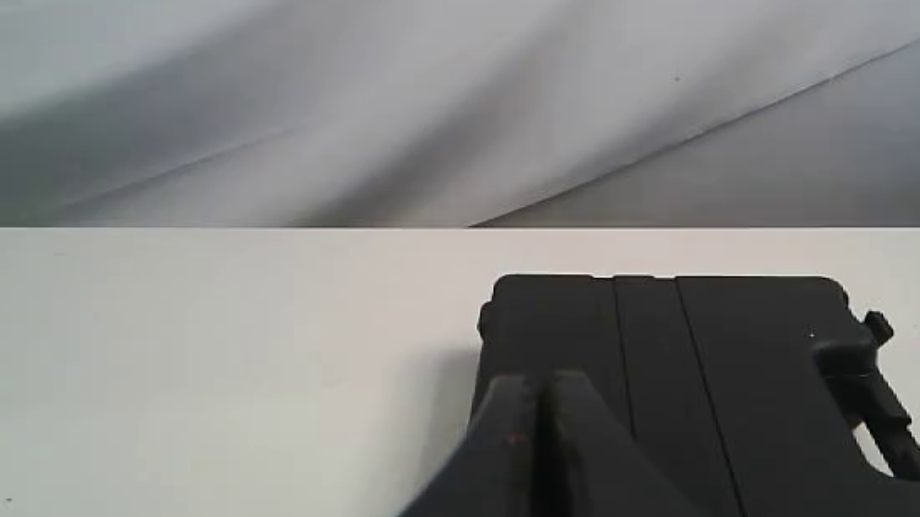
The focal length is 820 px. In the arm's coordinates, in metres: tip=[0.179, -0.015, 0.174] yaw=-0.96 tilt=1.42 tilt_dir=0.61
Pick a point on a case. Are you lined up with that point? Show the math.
Case: at (738, 417)
Going straight down, the gripper lands: below the image
Gap right in the image ≈ 0.090 m
Gap up in the image ≈ 0.187 m
Image right, in the arm's axes = (cos(yaw), sin(yaw)) = (cos(-0.96), sin(-0.96)) = (0.574, -0.819)
Image up, in the arm's axes = (-sin(yaw), cos(yaw)) = (0.819, 0.574)
Move = gap right · image right + gap up · image up = 0.090 · (0.574, -0.819) + 0.187 · (0.819, 0.574) = (0.205, 0.034) m
Target = tip + move = (0.179, -0.015) + (0.205, 0.034) = (0.384, 0.019) m
Distance to move = √(0.205² + 0.034²) = 0.208 m
Lined up (within 0.02 m)? 0.208 ≥ 0.02, so no
